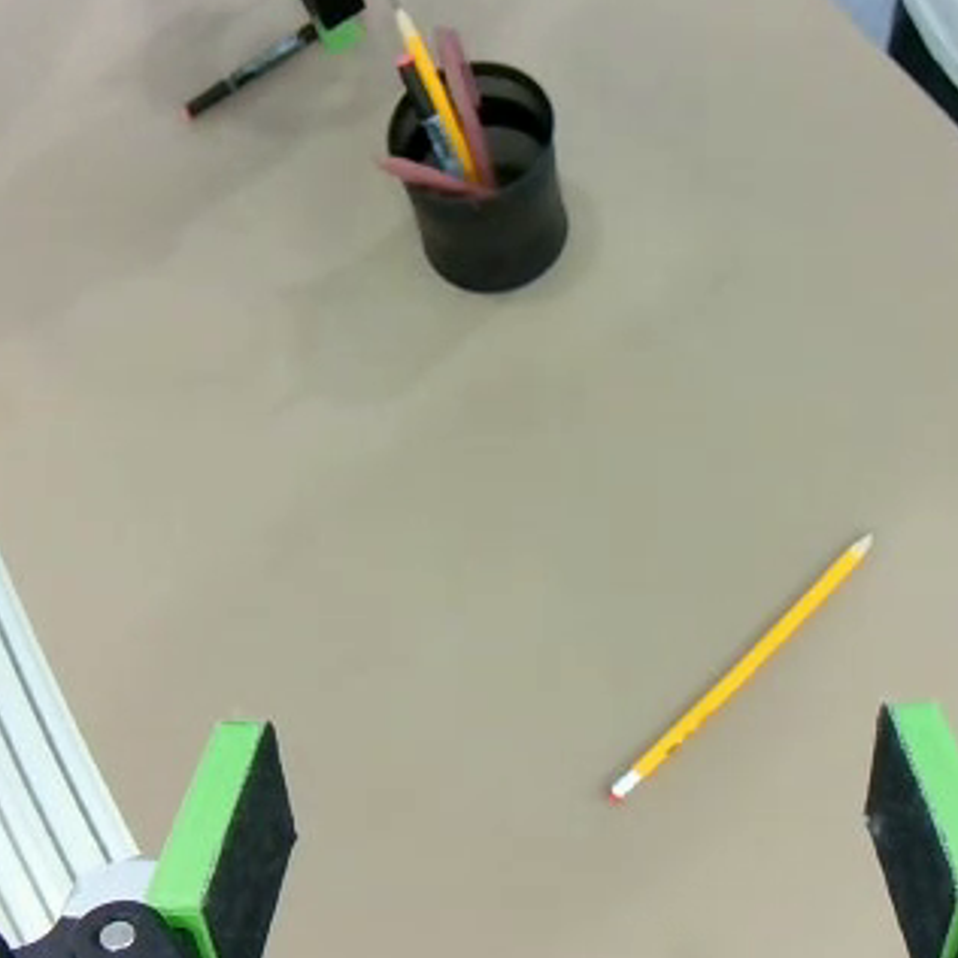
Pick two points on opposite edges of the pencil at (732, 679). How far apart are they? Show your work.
Real span ≈ 18.1 cm
Edge pixels: (611, 802), (871, 539)
Apparent span = √((871 - 611)² + (802 - 539)²) = 370 px
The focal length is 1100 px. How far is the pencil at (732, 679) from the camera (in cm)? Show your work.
Depth = focal length · real span / apparent span = 1100 · 18.1 / 370 = 53.8 cm
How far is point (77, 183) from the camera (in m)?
0.648
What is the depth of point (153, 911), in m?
0.100
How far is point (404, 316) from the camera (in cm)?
59.7
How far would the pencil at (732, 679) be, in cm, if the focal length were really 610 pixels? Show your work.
Depth = focal length · real span / apparent span = 610 · 18.1 / 370 = 29.8 cm
